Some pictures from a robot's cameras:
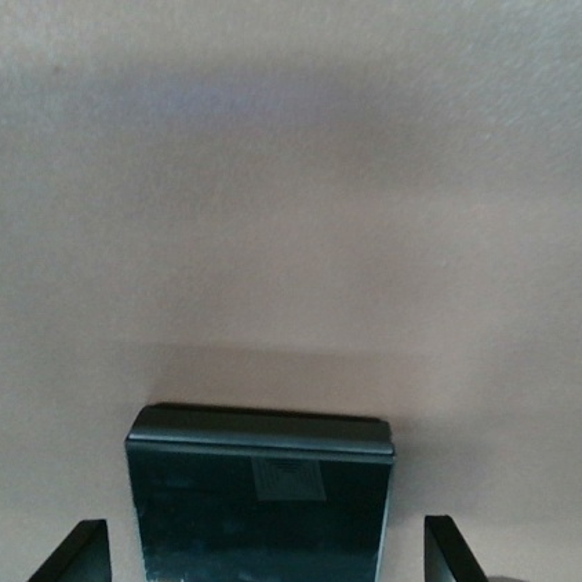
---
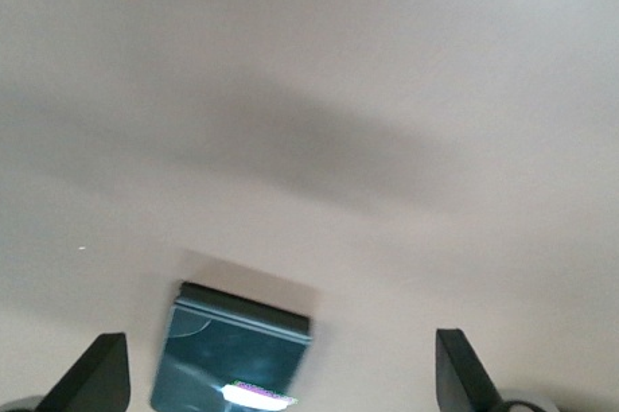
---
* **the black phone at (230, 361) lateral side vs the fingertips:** left
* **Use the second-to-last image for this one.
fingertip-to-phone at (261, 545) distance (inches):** 0.5
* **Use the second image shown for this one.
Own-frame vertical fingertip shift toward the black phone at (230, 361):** down
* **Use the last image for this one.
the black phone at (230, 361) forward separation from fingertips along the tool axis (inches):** 3.9
